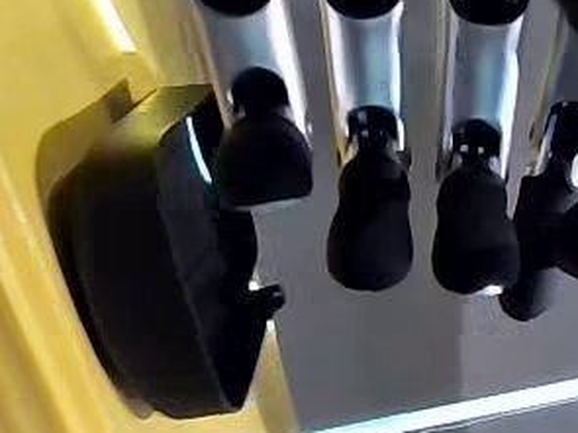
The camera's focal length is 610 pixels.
I want to know how far the surface at (x=420, y=402) is from the camera. (Unit: cm) Leave out the unit.

99.1

distance the surface at (x=46, y=230) and the surface at (x=196, y=428)
(Unit: cm) Leave out the unit.

16.2

Quick one: the surface at (x=108, y=24) or the surface at (x=185, y=341), which is farther out from the camera?

surface at (x=108, y=24)

Looking at this photo, is the surface at (x=159, y=300) farther from the camera than the surface at (x=537, y=384)?

no

